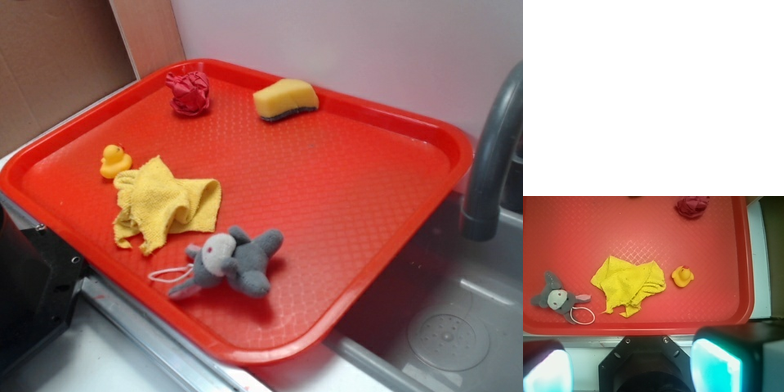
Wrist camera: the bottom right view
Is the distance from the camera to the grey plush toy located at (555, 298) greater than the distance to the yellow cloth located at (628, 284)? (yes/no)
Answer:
No
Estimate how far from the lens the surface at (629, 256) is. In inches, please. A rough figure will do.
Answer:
11 inches
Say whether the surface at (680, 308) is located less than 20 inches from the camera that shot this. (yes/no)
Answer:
Yes
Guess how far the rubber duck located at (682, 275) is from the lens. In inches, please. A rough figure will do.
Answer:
11 inches
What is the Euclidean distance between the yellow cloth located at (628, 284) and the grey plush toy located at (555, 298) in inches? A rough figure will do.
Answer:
4 inches
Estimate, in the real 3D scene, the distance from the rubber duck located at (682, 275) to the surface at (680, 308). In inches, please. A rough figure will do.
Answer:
2 inches
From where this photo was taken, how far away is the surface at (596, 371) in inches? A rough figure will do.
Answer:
11 inches
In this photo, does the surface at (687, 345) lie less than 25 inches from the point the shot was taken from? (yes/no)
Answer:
Yes
